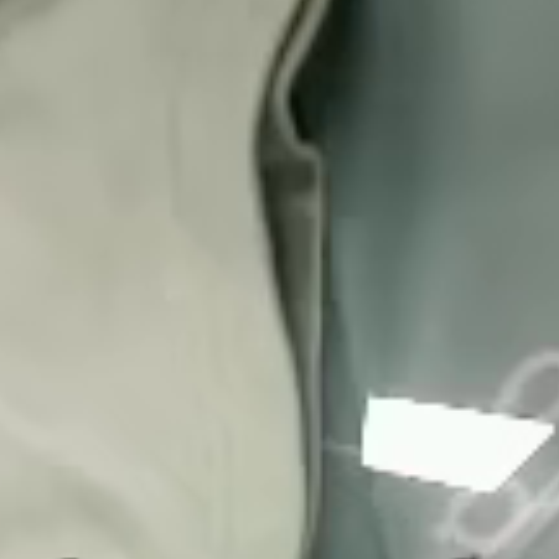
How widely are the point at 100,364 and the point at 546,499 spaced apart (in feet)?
0.304

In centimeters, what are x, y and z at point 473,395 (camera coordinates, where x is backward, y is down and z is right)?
(-18.3, 1.8, 3.0)

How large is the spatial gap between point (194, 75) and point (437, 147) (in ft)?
0.136

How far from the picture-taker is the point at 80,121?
20.6cm

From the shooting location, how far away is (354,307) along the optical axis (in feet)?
0.626

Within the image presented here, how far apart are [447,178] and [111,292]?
7.8cm

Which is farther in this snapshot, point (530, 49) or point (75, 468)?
point (75, 468)

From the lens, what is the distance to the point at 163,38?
0.186m

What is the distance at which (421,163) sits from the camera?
170 millimetres

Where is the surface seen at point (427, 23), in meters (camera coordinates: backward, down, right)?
(-0.160, -0.034, 0.019)

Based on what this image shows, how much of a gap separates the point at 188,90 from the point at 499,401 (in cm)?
6.8

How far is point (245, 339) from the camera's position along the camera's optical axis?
203mm

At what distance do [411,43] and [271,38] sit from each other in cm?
2.1

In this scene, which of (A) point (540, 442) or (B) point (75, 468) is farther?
(B) point (75, 468)

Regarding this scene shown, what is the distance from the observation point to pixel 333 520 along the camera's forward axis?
0.219 m

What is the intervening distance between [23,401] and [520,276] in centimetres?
12.7

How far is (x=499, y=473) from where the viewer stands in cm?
18.7

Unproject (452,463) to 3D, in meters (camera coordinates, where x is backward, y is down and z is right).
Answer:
(-0.192, 0.030, 0.028)

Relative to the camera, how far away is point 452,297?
0.582 feet

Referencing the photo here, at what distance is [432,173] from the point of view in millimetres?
170
